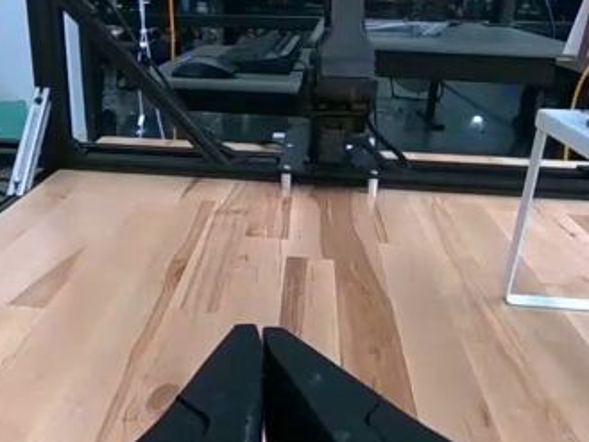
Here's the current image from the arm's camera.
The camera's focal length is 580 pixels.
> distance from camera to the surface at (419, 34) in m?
1.230
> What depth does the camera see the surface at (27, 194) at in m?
0.666
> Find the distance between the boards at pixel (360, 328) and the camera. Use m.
0.444
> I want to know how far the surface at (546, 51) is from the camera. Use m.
1.109
